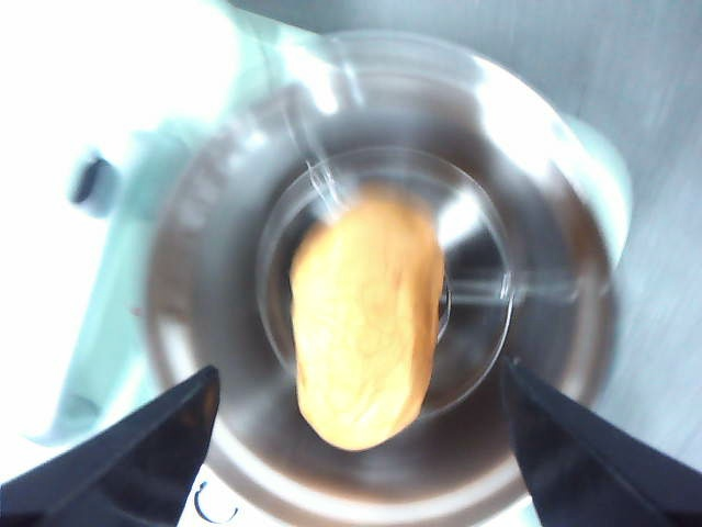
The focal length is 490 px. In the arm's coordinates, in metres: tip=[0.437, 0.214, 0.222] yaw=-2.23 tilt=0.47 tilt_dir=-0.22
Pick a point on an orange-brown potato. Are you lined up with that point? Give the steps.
Orange-brown potato: at (364, 314)
Spot straight below the gripper: (390, 357)
Error right in the image ≈ -0.008 m
Error up in the image ≈ 0.014 m
Image right, in the arm's axes = (cos(yaw), sin(yaw)) = (cos(-2.23), sin(-2.23)) = (-0.612, -0.790)
Image up, in the arm's axes = (-sin(yaw), cos(yaw)) = (0.790, -0.612)
Move = error right * image right + error up * image up = -0.008 * (-0.612, -0.790) + 0.014 * (0.790, -0.612) = (0.016, -0.002) m
Goal = tip + move = (0.437, 0.214) + (0.016, -0.002) = (0.453, 0.212) m
Length of the move = sqrt(0.016^2 + (-0.002)^2) = 0.016 m
Lined up (within 0.02 m)? 0.016 < 0.02, so yes
